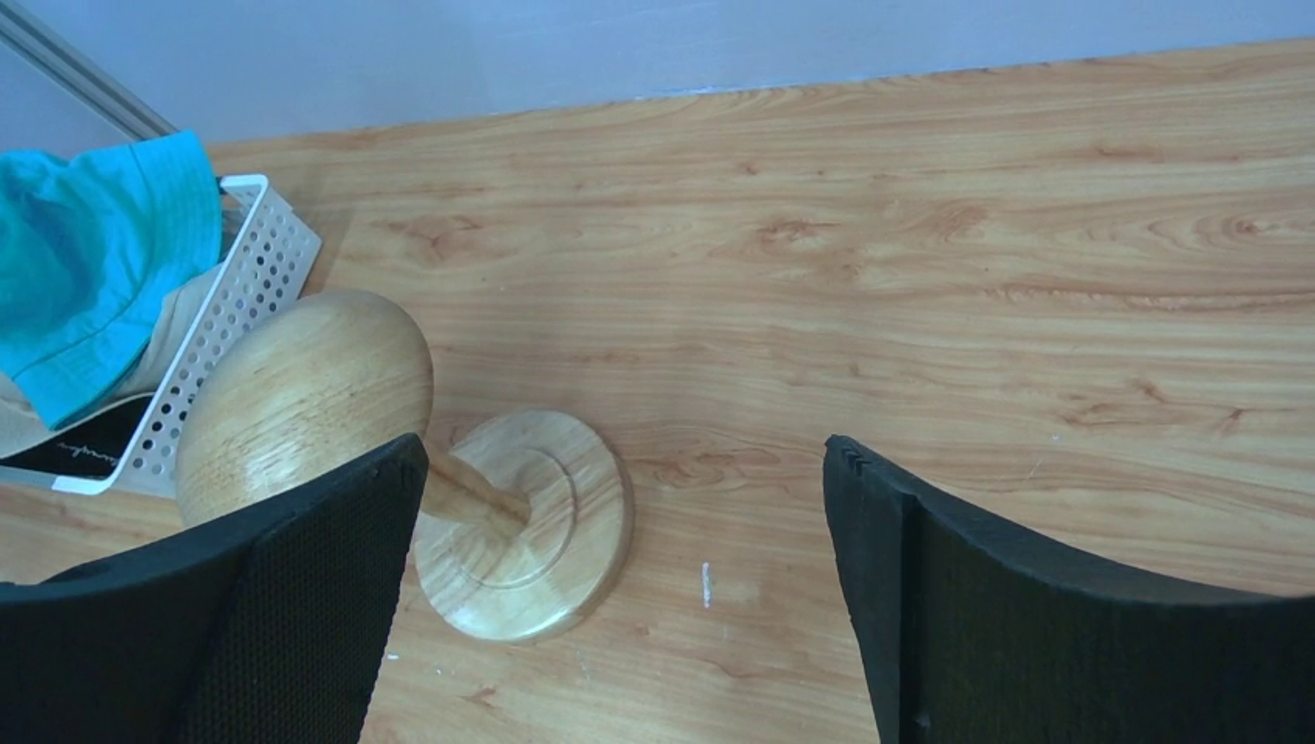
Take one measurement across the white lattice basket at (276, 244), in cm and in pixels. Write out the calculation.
Real size ≈ 27.5 cm
Edge pixels: (118, 489), (281, 198)
Size in pixels = sqrt((281 - 118)^2 + (489 - 198)^2) = 334 px
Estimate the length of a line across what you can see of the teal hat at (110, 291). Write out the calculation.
Real size ≈ 20.7 cm
Edge pixels: (110, 149), (110, 391)
Size in pixels = 391 - 149 = 242 px
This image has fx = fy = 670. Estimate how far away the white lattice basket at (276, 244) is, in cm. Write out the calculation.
Depth = focal length * real size / size in pixels = 670 * 27.5 / 334 = 55.2 cm
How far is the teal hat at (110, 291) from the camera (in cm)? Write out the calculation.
Depth = focal length * real size / size in pixels = 670 * 20.7 / 242 = 57.3 cm
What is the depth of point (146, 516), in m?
0.571
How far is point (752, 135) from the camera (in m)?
0.546
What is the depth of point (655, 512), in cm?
43.3
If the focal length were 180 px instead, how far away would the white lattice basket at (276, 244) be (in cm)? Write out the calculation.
Depth = focal length * real size / size in pixels = 180 * 27.5 / 334 = 14.8 cm
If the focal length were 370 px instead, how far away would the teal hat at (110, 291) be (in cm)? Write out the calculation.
Depth = focal length * real size / size in pixels = 370 * 20.7 / 242 = 31.6 cm
